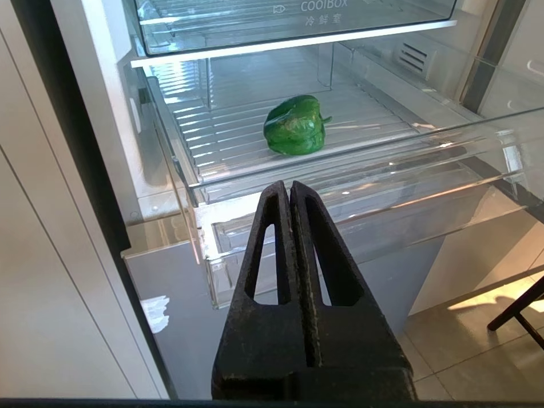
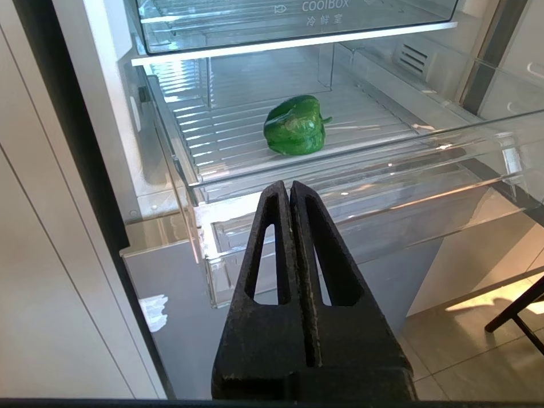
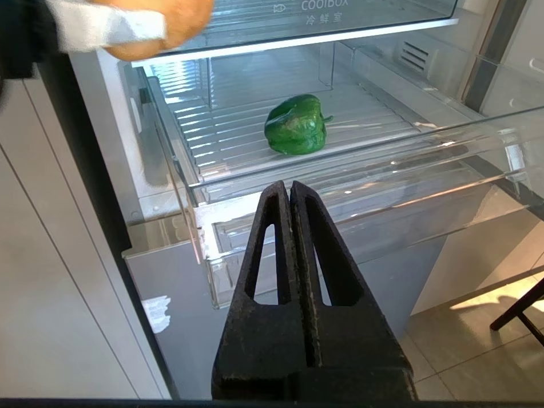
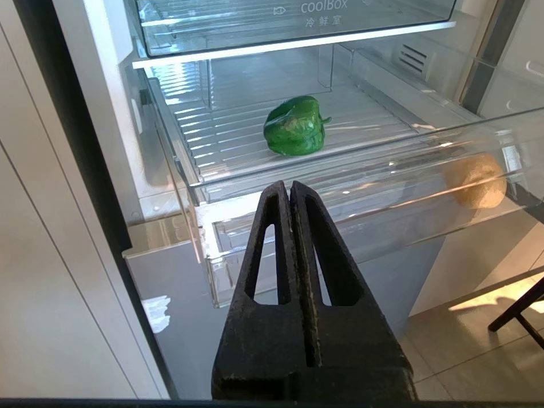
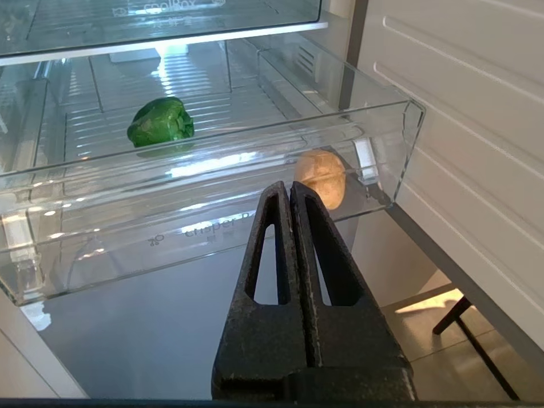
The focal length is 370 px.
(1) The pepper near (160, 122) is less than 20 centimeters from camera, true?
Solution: Nope.
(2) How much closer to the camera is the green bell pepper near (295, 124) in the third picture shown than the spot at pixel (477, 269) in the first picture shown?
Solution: 67.4 centimeters.
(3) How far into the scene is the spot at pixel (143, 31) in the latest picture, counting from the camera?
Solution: 48.0 centimeters.
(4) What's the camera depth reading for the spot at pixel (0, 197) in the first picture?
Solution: 45.8 centimeters.
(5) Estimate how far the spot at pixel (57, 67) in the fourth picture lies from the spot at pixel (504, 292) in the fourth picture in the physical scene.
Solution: 156.1 centimeters.
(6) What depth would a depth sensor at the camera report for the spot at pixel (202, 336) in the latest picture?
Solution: 79.7 centimeters.
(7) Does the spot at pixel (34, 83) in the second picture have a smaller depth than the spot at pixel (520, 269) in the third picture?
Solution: Yep.
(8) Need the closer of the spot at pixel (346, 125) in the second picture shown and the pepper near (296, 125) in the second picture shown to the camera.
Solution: The pepper near (296, 125) in the second picture shown.
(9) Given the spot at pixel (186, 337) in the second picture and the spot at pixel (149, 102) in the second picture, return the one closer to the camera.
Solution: The spot at pixel (149, 102) in the second picture.
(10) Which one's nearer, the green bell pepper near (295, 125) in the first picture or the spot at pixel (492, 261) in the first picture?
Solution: The green bell pepper near (295, 125) in the first picture.
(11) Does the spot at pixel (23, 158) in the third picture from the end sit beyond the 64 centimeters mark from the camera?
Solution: Nope.
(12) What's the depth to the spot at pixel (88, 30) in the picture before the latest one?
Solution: 37.1 centimeters.
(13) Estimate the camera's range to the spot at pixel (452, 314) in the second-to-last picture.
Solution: 133.1 centimeters.
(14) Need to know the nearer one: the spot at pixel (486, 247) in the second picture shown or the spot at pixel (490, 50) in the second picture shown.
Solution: The spot at pixel (490, 50) in the second picture shown.
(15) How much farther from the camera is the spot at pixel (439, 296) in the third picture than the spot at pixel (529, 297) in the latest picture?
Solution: 82.7 centimeters.
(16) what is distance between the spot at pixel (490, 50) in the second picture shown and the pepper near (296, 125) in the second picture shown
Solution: 29.4 centimeters.
